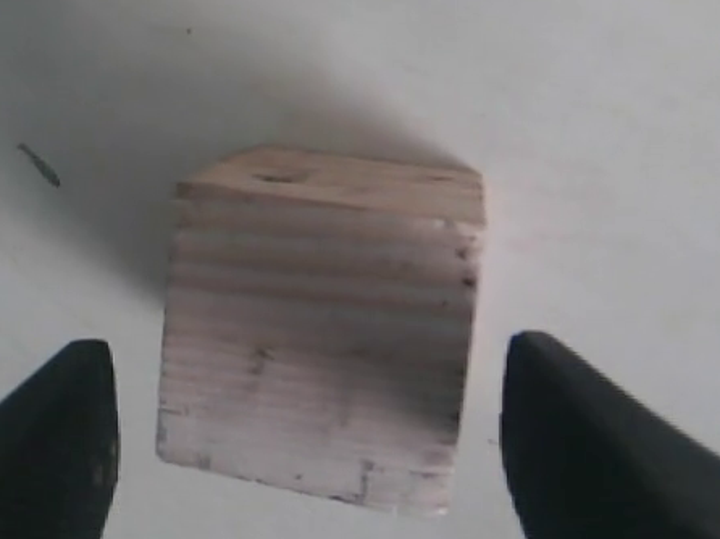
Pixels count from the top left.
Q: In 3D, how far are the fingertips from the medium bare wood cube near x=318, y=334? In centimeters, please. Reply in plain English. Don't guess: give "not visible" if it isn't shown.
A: About 1.1 cm from the medium bare wood cube near x=318, y=334.
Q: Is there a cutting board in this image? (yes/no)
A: no
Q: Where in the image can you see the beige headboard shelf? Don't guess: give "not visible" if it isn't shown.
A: not visible
